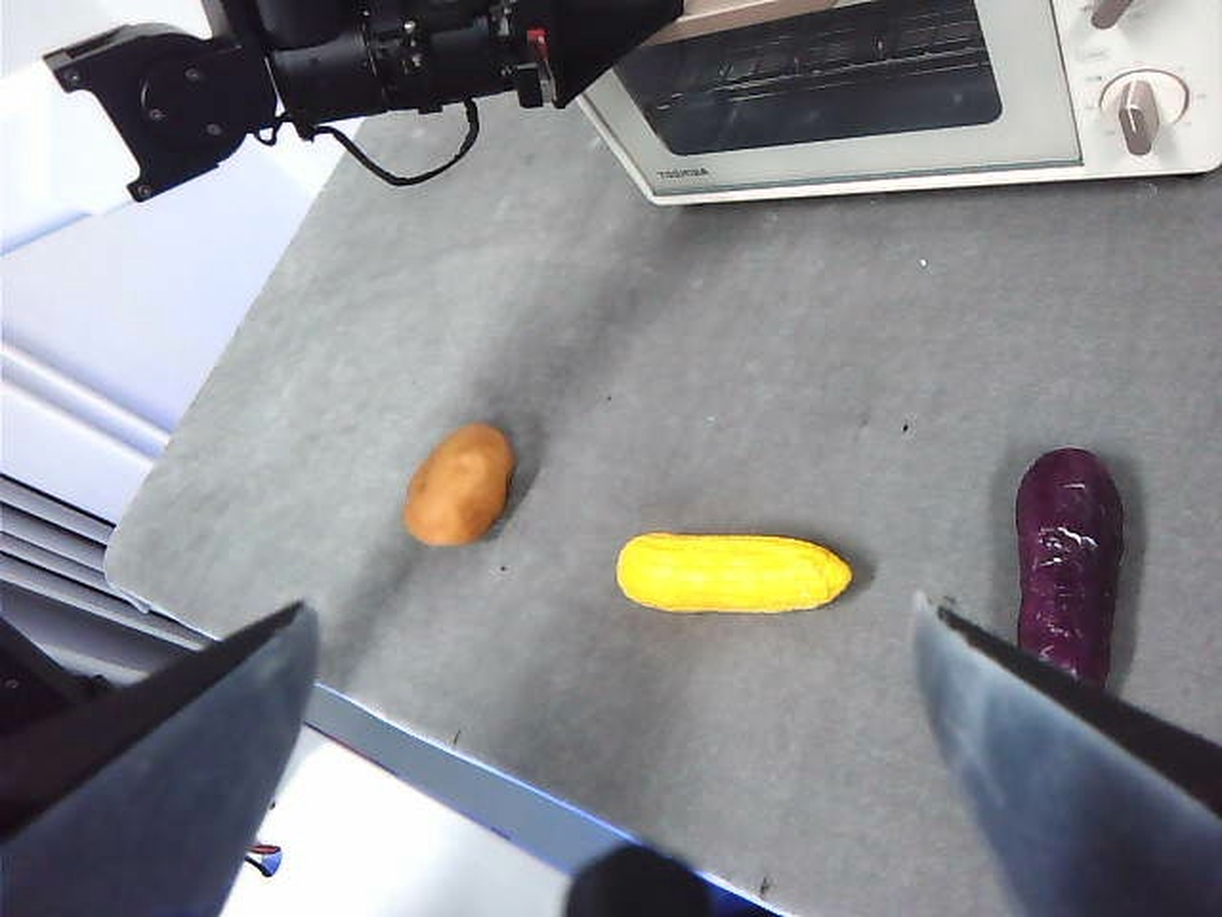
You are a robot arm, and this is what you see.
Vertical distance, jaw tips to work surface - 31.6cm
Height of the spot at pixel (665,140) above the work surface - 7.9cm
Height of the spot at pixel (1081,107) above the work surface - 7.9cm
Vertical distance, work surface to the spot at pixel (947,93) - 9.2cm
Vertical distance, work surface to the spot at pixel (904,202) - 0.0cm
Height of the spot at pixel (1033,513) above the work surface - 3.3cm
